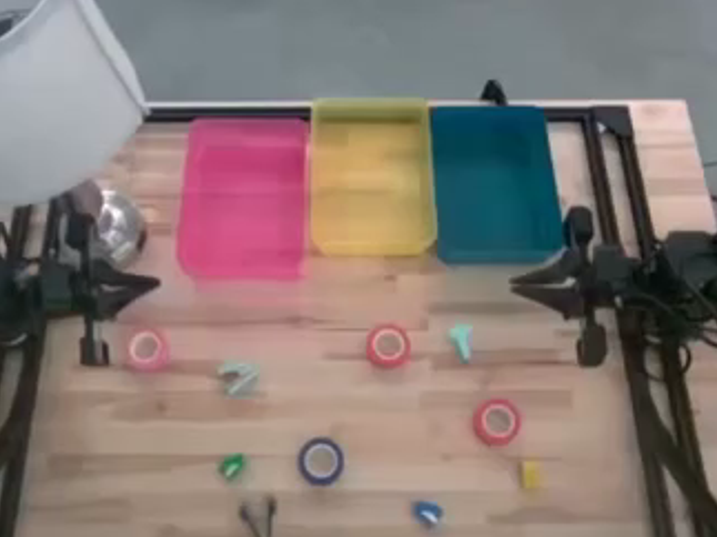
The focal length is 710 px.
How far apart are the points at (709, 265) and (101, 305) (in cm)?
68.7
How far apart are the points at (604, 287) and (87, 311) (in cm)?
60.1
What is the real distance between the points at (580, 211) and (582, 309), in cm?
11.8
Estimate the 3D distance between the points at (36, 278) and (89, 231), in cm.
8.3
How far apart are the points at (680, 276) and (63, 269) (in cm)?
68.0
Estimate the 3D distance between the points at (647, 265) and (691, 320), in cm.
12.5
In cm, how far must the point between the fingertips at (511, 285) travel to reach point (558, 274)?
5.6
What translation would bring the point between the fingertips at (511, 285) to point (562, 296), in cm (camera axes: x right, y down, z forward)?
5.1, 1.0, -3.3
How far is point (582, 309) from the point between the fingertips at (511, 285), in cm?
8.6
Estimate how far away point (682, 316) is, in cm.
89.7
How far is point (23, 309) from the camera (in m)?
0.85
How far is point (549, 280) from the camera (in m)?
0.87
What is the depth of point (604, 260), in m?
0.79
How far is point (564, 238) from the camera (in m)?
0.91
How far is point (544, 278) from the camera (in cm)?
86.2
